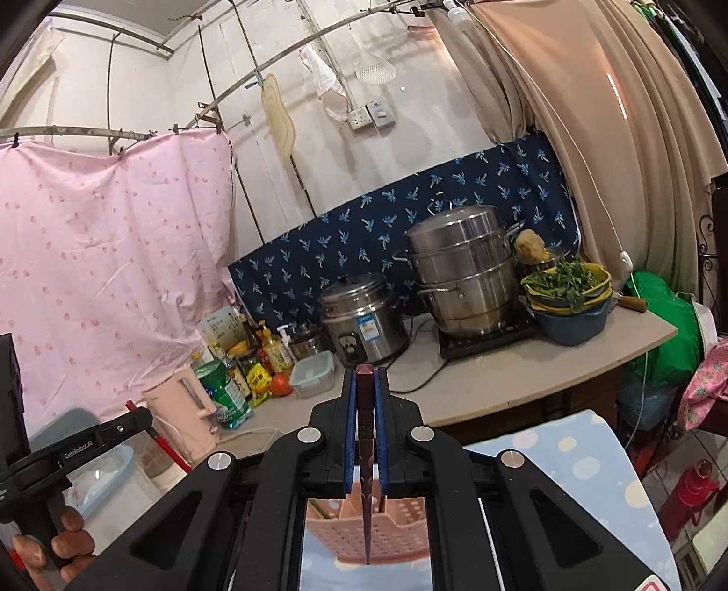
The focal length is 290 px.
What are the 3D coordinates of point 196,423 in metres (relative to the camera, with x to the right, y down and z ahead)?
(-0.464, 0.347, 0.647)

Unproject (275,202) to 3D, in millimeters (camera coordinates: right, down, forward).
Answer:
(-399, -423, 1217)

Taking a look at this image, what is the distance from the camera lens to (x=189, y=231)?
98.8 cm

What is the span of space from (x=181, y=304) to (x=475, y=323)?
40.42 inches

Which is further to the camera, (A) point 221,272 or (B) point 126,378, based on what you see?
(A) point 221,272

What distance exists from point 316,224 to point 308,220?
0.463 feet

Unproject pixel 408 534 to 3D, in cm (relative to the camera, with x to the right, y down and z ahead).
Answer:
(5.5, 29.7, 26.8)

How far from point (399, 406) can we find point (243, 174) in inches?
55.26

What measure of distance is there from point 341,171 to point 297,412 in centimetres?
93.2

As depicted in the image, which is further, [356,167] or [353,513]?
[356,167]

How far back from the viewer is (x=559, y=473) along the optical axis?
1.018 ft

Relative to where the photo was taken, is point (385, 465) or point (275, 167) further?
point (275, 167)

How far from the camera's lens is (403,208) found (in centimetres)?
101.0

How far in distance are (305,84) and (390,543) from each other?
1.522 metres

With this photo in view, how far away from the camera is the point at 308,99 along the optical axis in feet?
3.468

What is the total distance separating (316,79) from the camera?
80.9 centimetres

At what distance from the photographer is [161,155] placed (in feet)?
2.847

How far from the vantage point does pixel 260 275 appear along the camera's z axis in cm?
121.9

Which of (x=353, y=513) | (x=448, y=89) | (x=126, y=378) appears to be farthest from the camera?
(x=448, y=89)

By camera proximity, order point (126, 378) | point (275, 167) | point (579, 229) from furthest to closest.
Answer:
point (275, 167)
point (579, 229)
point (126, 378)

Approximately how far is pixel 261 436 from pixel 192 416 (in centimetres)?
20.4

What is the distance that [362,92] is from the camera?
101.4cm

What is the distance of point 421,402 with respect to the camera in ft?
2.068
